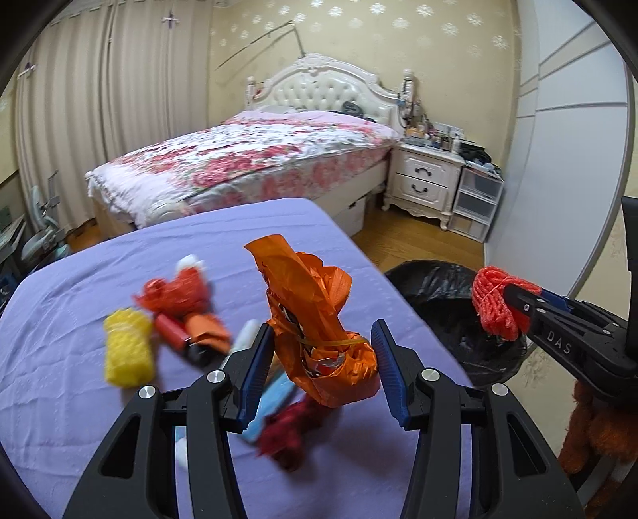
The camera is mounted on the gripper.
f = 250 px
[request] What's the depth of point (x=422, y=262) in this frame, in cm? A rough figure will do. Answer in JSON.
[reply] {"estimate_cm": 44}
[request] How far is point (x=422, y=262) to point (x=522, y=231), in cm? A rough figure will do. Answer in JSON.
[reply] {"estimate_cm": 77}
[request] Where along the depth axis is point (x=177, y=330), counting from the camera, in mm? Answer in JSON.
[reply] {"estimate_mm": 186}
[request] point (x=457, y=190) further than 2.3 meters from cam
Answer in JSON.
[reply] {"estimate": false}
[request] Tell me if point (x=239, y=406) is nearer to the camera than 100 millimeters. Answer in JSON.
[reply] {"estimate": true}
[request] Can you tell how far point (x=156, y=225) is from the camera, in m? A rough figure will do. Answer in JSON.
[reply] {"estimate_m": 0.38}
